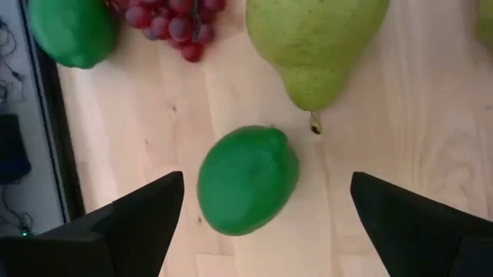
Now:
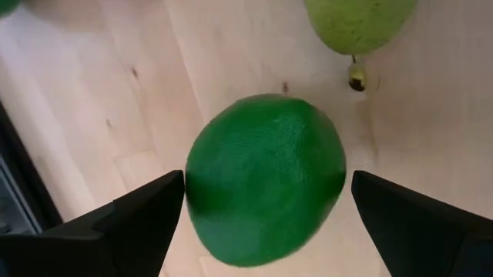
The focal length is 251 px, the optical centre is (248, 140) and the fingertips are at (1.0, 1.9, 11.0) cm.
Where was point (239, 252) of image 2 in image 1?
[228, 220]
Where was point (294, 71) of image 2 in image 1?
[277, 117]
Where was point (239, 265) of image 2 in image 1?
[227, 231]
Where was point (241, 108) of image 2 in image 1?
[240, 132]
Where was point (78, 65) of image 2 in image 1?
[135, 99]
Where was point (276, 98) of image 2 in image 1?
[264, 127]
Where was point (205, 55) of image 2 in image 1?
[223, 102]
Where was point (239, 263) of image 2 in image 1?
[227, 229]
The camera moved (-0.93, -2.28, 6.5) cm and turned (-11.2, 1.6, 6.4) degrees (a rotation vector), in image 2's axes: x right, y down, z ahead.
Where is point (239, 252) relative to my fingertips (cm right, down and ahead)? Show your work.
Match in image 1: (228, 220)
Lens distortion: small
With the camera's turn undone = (228, 220) rotated by (11.2, -1.6, -6.4) degrees = (228, 171)
Parallax in y = 171 − 252 = -81 px
Pixels from centre = 171 − 140 = 31 px
Depth = (focal length × move down − pixels from centre × move ahead) ÷ parallax = (251 × (-2.28) − 31 × 6.5) ÷ (-81) = (-572.28 − 201.5) ÷ (-81) = -773.78 ÷ (-81) = 9.6 cm
Right of the camera = (x − centre x) × depth ÷ focal length = (239 − 248) × 9.6 ÷ 251 = -0.3 cm
Down from the camera = (y − centre y) × depth ÷ focal length = (252 − 140) × 9.6 ÷ 251 = 4.3 cm
Offset = (right, down, depth) − fingertips = (-0.3, 4.3, 9.6) − (1.0, 1.9, 11.0) = (-1.3, 2.4, -1.4) cm
Between the fingers? maybe
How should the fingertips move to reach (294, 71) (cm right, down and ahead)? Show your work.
Match in image 1: (277, 117)
Lens distortion: small
With the camera's turn undone = (277, 117) rotated by (11.2, -1.6, -6.4) degrees = (265, 63)
Parallax in x = 265 − 294 = -29 px
Pixels from centre = 265 − 248 = 17 px
Depth = (focal length × move right − pixels from centre × move ahead) ÷ parallax = (251 × (-0.93) − 17 × 6.5) ÷ (-29) = (-233.43 − 110.5) ÷ (-29) = -343.93 ÷ (-29) = 11.9 cm
Right of the camera = (x − centre x) × depth ÷ focal length = (294 − 248) × 11.9 ÷ 251 = 2.2 cm
Down from the camera = (y − centre y) × depth ÷ focal length = (71 − 140) × 11.9 ÷ 251 = -3.3 cm
Offset = (right, down, depth) − fingertips = (2.2, -3.3, 11.9) − (1.0, 1.9, 11.0) = (1.2, -5.2, 0.9) cm
Between the fingers? no
